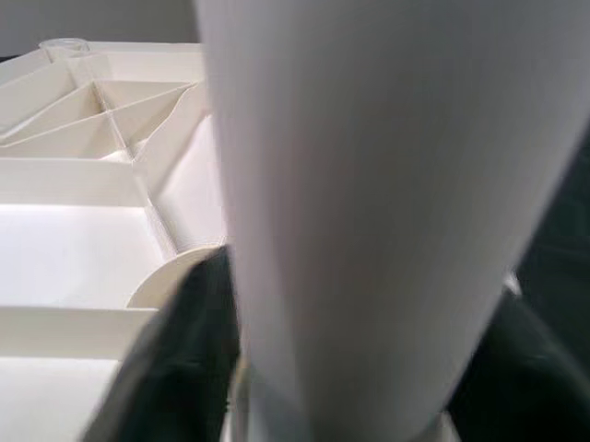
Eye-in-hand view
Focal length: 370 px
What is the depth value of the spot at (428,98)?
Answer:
1.6in
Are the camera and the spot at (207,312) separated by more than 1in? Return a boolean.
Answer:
true
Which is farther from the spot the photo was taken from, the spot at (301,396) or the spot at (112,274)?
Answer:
the spot at (112,274)
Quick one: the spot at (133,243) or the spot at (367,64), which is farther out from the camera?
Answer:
the spot at (133,243)
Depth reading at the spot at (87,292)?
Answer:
7.6in
